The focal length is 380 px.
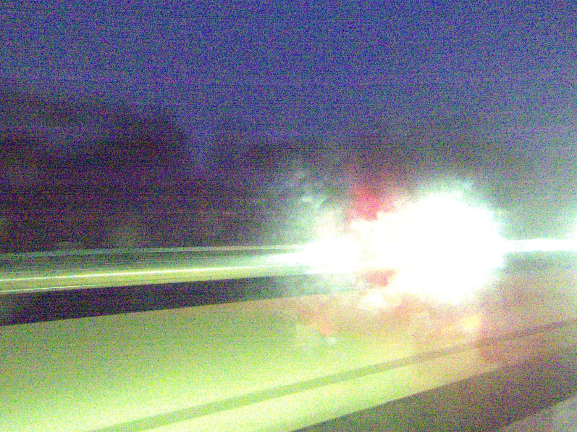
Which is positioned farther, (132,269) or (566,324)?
(132,269)

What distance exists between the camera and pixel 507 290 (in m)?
4.20

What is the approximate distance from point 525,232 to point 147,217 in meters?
55.0

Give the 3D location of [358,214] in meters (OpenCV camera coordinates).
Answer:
(8.67, -0.12, 46.15)

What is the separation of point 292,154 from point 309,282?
40.3 metres

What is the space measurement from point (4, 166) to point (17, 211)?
4.09 metres

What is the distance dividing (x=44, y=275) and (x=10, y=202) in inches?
872

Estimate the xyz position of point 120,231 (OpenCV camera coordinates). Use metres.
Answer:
(-13.43, 1.17, 30.83)

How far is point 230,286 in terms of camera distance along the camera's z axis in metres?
4.93

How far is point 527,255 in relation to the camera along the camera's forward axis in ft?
27.0

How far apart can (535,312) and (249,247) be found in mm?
29536

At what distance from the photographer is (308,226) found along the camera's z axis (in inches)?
1580

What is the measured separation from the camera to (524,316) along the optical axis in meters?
4.25

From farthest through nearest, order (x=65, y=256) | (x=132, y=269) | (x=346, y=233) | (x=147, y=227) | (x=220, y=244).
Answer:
(x=346, y=233), (x=147, y=227), (x=220, y=244), (x=65, y=256), (x=132, y=269)

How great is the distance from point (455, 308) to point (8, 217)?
32.2 metres

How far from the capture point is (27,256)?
24126 mm

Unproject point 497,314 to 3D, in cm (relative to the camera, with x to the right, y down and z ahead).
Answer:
(231, 105, 405)

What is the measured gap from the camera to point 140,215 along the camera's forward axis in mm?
33153

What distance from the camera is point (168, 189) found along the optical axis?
3420cm

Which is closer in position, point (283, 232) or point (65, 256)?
point (65, 256)

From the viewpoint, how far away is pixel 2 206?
31.4m

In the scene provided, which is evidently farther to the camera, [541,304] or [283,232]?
[283,232]

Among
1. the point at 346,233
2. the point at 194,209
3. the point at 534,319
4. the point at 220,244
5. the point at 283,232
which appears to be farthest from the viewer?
the point at 346,233
